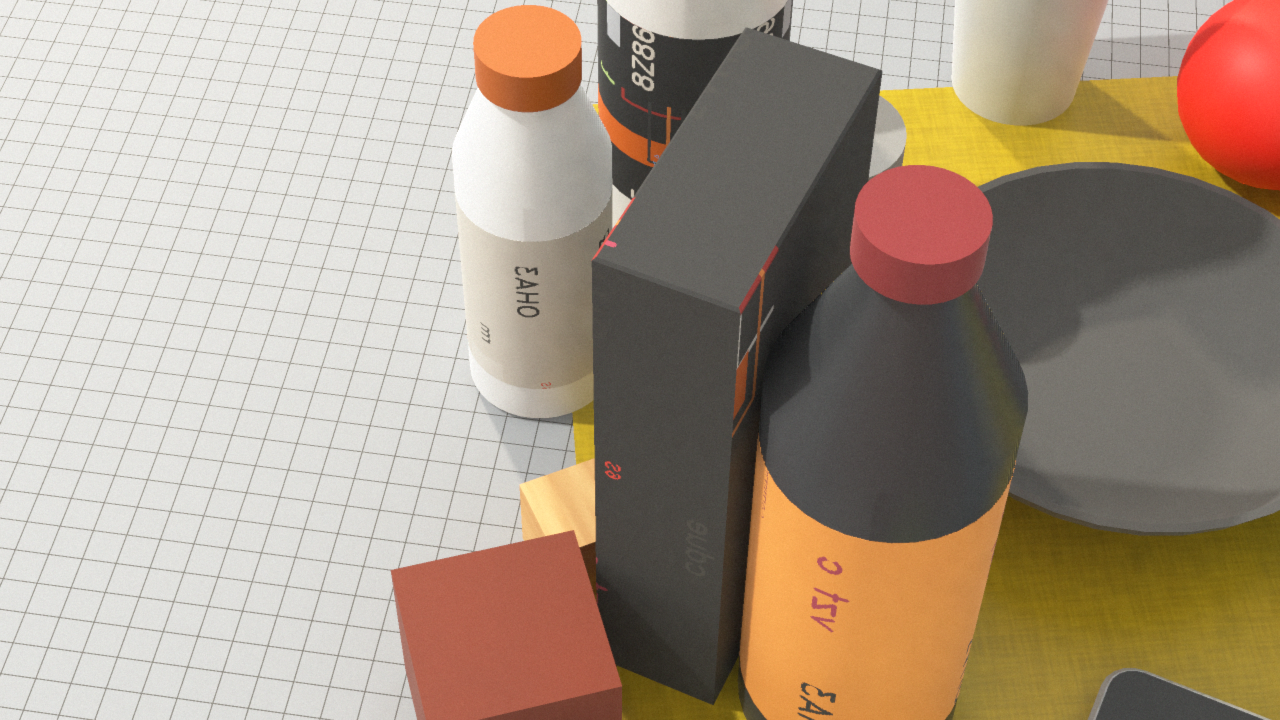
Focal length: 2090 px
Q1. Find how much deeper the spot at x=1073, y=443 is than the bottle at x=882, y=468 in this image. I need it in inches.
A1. 7.1 inches more distance.

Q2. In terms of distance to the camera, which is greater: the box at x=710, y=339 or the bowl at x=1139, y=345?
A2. The bowl, it's more distant.

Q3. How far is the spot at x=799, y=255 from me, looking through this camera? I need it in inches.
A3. The spot at x=799, y=255 sits about 19.9 inches away.

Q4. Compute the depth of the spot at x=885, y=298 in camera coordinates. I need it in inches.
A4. Roughly 18.1 inches from the viewpoint.

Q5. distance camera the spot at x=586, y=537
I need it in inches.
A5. Roughly 23.9 inches from the viewpoint.

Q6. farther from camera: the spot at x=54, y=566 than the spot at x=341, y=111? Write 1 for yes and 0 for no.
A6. 0

